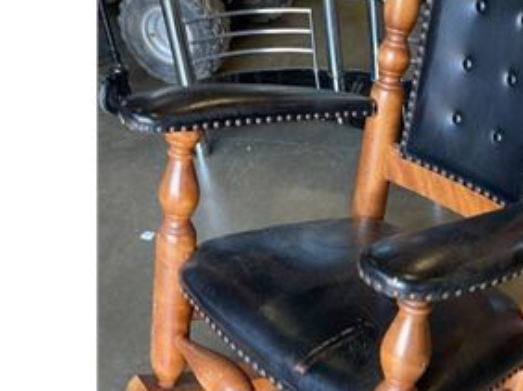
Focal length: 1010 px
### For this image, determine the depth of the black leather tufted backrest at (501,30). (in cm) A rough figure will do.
156 cm or so.

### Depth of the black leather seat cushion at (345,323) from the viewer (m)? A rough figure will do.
Looks like 1.45 m.

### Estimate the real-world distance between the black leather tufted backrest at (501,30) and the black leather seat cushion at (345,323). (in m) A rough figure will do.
0.52 m or so.

